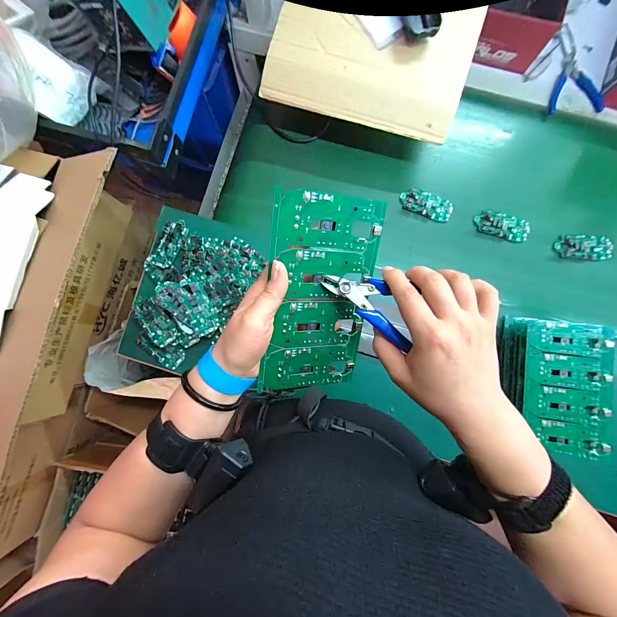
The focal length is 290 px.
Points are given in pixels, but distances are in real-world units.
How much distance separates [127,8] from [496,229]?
715 mm

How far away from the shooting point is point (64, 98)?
0.499m

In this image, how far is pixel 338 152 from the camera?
603 mm

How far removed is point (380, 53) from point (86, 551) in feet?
2.451

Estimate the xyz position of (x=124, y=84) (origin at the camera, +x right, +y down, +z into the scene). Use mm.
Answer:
(-349, -424, 549)

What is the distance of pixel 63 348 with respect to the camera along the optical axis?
1.986 ft

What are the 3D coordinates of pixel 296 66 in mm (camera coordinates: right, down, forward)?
(-23, -417, 513)

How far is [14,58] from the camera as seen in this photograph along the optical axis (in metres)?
0.433

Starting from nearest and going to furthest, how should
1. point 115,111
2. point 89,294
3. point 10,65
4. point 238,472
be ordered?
point 238,472
point 10,65
point 115,111
point 89,294

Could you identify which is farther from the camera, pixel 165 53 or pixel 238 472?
pixel 165 53

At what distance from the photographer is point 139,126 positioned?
0.561 meters

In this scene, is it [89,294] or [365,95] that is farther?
[89,294]

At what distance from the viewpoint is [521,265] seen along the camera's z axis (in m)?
0.598

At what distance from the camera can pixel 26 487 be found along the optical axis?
2.284ft

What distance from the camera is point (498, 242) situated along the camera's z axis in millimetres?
582

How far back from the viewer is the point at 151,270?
560 mm

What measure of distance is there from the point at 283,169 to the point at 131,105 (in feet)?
1.023

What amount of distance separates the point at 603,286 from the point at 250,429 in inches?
29.24

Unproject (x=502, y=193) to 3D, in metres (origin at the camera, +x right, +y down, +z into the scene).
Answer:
(0.360, -0.214, 0.566)

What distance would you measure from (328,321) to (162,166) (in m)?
0.458

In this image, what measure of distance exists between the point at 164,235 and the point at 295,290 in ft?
1.362

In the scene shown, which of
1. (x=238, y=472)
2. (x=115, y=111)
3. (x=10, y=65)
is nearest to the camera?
(x=238, y=472)

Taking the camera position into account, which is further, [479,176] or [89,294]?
[89,294]
